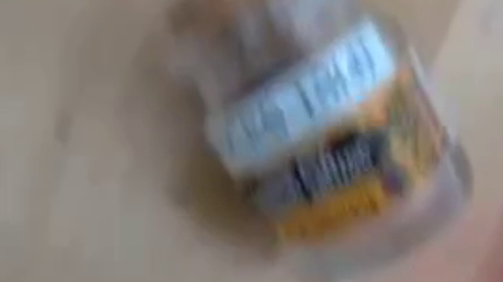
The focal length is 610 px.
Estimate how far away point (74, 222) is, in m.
0.115
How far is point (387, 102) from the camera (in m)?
0.103
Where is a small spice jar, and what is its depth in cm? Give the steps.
Pixel: (342, 156)
Edge pixels: (221, 159), (405, 44)
Span in the image = √((405 - 221)² + (159 - 44)²) = 217 px
Real span ≈ 3.9 cm
Distance from the camera = focal length · real span / span in the image = 610 · 3.9 / 217 = 11.0 cm
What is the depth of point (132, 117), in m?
0.123
